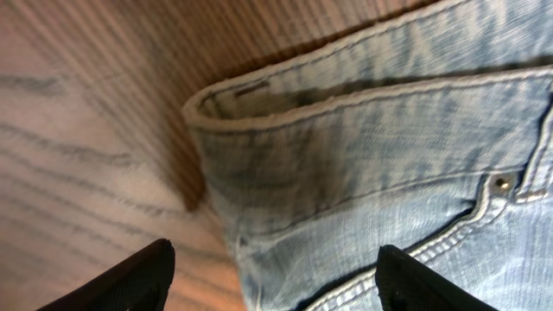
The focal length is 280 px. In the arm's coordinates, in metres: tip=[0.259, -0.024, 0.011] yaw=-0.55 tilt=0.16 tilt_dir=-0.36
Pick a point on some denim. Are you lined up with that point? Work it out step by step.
Denim: at (361, 141)
Spot straight below the gripper: (267, 220)
Offset right in the image ≈ 0.035 m
Offset up in the image ≈ 0.032 m
Image right, in the arm's axes = (cos(yaw), sin(yaw)) = (cos(-0.55), sin(-0.55)) = (0.853, -0.523)
Image up, in the arm's axes = (-sin(yaw), cos(yaw)) = (0.523, 0.853)
Move = offset right * image right + offset up * image up = 0.035 * (0.853, -0.523) + 0.032 * (0.523, 0.853) = (0.047, 0.009) m
Goal = tip + move = (0.259, -0.024) + (0.047, 0.009) = (0.306, -0.015) m
Distance to move = sqrt(0.047^2 + 0.009^2) = 0.048 m
Lined up (within 0.02 m)? 0.048 >= 0.02, so no
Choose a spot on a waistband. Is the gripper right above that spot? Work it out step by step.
Waistband: at (315, 137)
Spot straight below the gripper: (267, 220)
Offset right in the image ≈ 0.018 m
Offset up in the image ≈ 0.034 m
Image right, in the arm's axes = (cos(yaw), sin(yaw)) = (cos(-0.55), sin(-0.55)) = (0.853, -0.523)
Image up, in the arm's axes = (-sin(yaw), cos(yaw)) = (0.523, 0.853)
Move = offset right * image right + offset up * image up = 0.018 * (0.853, -0.523) + 0.034 * (0.523, 0.853) = (0.033, 0.020) m
Goal = tip + move = (0.259, -0.024) + (0.033, 0.020) = (0.292, -0.004) m
Distance to move = sqrt(0.033^2 + 0.020^2) = 0.039 m
Lined up (within 0.02 m)? 0.039 >= 0.02, so no
